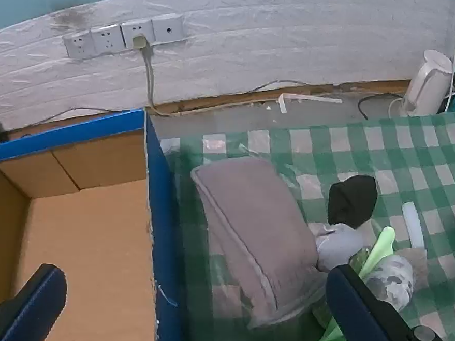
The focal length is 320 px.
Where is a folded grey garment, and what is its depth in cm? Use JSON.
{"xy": [258, 239], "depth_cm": 29.4}
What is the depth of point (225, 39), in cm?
83.9
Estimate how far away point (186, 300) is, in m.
0.295
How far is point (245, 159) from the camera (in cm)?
37.8
